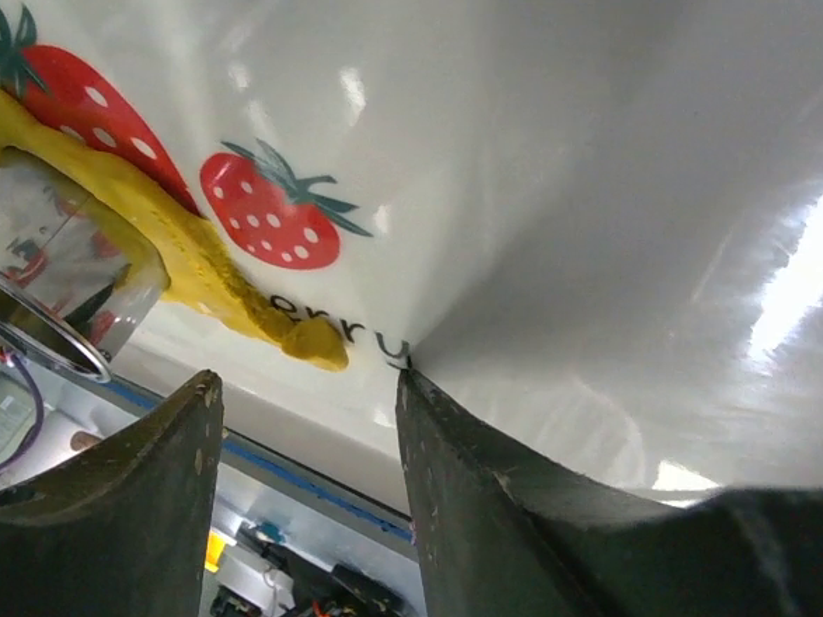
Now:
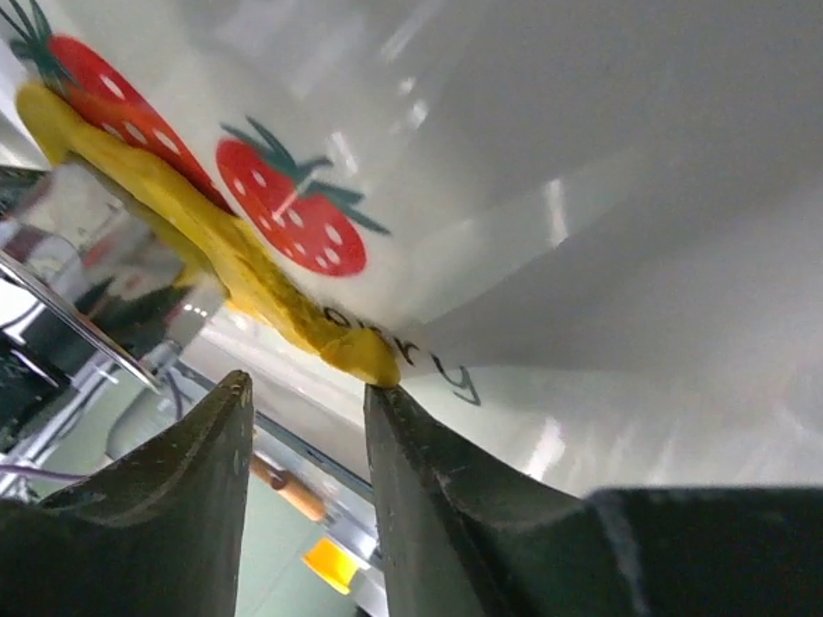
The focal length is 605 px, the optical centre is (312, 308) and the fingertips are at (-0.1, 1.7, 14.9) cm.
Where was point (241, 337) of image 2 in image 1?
[149, 322]
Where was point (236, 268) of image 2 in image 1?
[195, 263]
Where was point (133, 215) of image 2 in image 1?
[86, 207]
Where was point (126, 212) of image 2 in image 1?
[79, 204]
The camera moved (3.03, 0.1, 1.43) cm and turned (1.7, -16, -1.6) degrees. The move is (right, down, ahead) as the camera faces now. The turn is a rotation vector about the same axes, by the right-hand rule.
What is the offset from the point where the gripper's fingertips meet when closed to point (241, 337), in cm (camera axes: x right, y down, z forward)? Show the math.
In image 1: (149, 322)
Lens distortion: small
With the camera's turn undone = (149, 322) rotated by (-1.7, 16, 1.6) degrees = (321, 337)
Shift in x = 321 − 241 = 80 px
Pixels from centre = 321 − 312 = 9 px
Depth = (focal length × move right − pixels from centre × move ahead) / shift = (605 × 3.03 − 9 × 1.43) / 80 = (1833.15 − 12.87) / 80 = 1820.28 / 80 = 22.8 cm
Right of the camera = (x − centre x) × depth / focal length = (241 − 312) × 22.8 / 605 = -2.7 cm
Down from the camera = (y − centre y) × depth / focal length = (337 − 308) × 22.8 / 605 = 1.1 cm
From the fingertips = (right, down, depth) − fingertips = (-2.7, 1.1, 22.8) − (-0.1, 1.7, 14.9) = (-2.6, -0.6, 7.9) cm
Would closing now pinch that exact spot? no
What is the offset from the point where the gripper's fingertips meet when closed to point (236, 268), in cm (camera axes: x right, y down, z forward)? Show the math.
In image 1: (195, 263)
Lens distortion: small
With the camera's turn undone = (195, 263) rotated by (-1.7, 16, 1.6) degrees = (367, 281)
Shift in x = 367 − 236 = 131 px
Pixels from centre = 367 − 312 = 55 px
Depth = (focal length × move right − pixels from centre × move ahead) / shift = (605 × 3.03 − 55 × 1.43) / 131 = (1833.15 − 78.65) / 131 = 1754.5 / 131 = 13.4 cm
Right of the camera = (x − centre x) × depth / focal length = (236 − 312) × 13.4 / 605 = -1.7 cm
Down from the camera = (y − centre y) × depth / focal length = (268 − 308) × 13.4 / 605 = -0.9 cm
From the fingertips = (right, down, depth) − fingertips = (-1.7, -0.9, 13.4) − (-0.1, 1.7, 14.9) = (-1.6, -2.6, -1.5) cm
Would closing now pinch that exact spot? no
